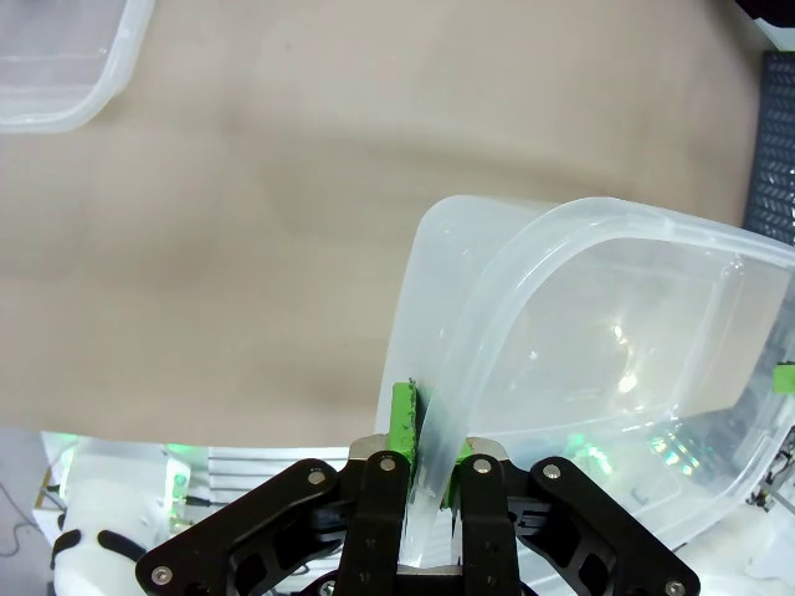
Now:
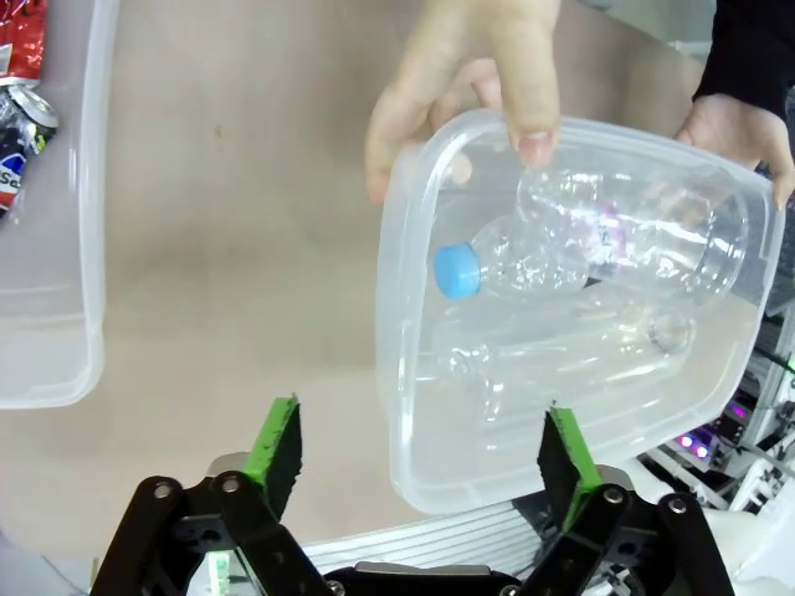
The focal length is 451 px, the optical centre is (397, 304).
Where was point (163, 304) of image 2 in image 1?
[195, 91]
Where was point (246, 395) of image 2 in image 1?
[263, 223]
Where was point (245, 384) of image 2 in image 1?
[265, 207]
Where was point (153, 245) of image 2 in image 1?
[203, 24]
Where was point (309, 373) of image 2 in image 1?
[343, 209]
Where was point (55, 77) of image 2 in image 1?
out of view
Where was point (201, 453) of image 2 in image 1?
[191, 294]
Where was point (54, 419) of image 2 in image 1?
[27, 223]
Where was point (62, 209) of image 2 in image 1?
out of view
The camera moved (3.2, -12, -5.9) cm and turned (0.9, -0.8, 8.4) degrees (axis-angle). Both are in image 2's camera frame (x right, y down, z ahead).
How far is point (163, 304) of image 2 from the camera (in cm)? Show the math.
In image 1: (195, 91)
Lens distortion: too large to triangulate
Depth ≈ 32.7 cm
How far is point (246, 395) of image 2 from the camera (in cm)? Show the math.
In image 1: (263, 223)
Lens distortion: too large to triangulate
Depth ≈ 37.8 cm
